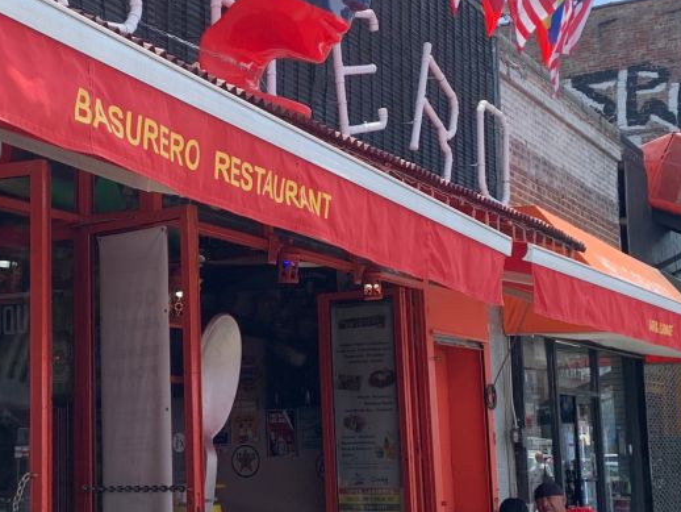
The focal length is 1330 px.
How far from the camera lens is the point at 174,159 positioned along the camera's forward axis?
175 inches

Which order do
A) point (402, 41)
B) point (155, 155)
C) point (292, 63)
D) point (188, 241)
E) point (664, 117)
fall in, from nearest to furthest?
point (155, 155)
point (188, 241)
point (292, 63)
point (402, 41)
point (664, 117)

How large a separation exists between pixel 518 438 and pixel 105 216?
6769 mm

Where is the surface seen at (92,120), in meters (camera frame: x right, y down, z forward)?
(-0.75, -0.41, 4.01)

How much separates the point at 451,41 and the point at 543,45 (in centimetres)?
128

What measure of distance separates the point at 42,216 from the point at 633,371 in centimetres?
1292

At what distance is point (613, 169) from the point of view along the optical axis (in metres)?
17.9

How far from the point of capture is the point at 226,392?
803 centimetres

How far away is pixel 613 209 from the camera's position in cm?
1778

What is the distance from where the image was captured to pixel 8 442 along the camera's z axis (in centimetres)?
650

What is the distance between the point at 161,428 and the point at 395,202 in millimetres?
2081

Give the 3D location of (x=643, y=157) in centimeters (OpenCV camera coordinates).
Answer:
(431, -141, 1903)

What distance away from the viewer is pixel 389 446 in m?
10.9

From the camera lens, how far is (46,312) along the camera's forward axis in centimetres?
667

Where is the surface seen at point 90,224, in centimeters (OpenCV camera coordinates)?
(-141, -18, 746)

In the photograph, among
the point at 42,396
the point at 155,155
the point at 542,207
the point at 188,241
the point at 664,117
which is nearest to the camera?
the point at 155,155

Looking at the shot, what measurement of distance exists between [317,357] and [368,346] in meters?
0.47

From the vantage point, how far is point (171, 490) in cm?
726

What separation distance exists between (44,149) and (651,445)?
1432 cm

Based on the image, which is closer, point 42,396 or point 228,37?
point 42,396

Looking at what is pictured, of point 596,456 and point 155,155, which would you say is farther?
point 596,456

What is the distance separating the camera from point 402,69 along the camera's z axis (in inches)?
460
